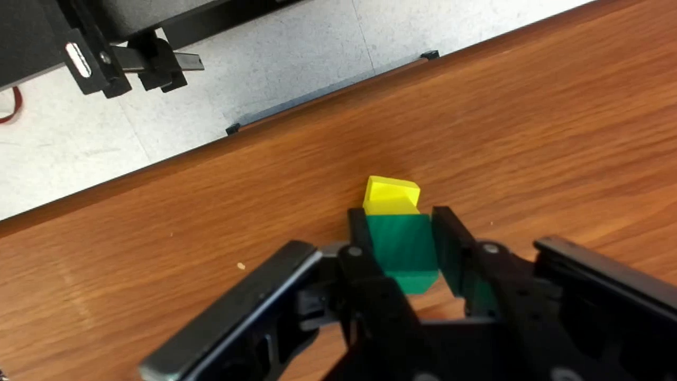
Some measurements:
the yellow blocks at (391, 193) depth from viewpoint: 22.8 cm.
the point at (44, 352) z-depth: 27.2 cm.
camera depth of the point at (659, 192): 24.9 cm.
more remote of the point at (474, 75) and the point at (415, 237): The point at (474, 75).
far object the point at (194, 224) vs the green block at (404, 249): The point at (194, 224).
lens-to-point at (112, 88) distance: 24.0 cm.
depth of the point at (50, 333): 26.7 cm.
